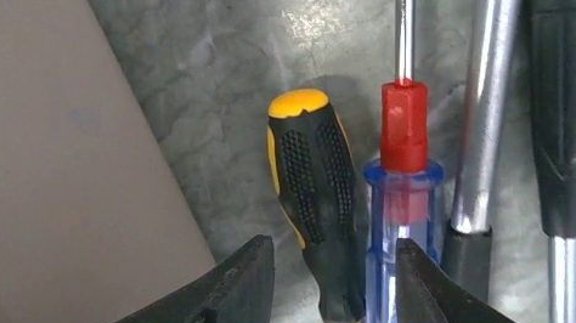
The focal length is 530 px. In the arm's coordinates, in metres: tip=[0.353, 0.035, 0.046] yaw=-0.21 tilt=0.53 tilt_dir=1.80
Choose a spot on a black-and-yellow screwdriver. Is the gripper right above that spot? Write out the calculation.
Black-and-yellow screwdriver: at (309, 147)
Spot straight below the gripper: (346, 223)
Offset right in the image ≈ -0.010 m
Offset up in the image ≈ 0.026 m
Image right, in the arm's axes = (cos(yaw), sin(yaw)) = (cos(-0.21), sin(-0.21)) = (0.978, -0.208)
Image up, in the arm's axes = (-sin(yaw), cos(yaw)) = (0.208, 0.978)
Move = offset right · image right + offset up · image up = -0.010 · (0.978, -0.208) + 0.026 · (0.208, 0.978) = (-0.004, 0.028) m
Target = tip + move = (0.353, 0.035) + (-0.004, 0.028) = (0.349, 0.063) m
Length of the move = √((-0.004)² + 0.028²) = 0.028 m
Lined up (within 0.02 m)? 0.028 ≥ 0.02, so no
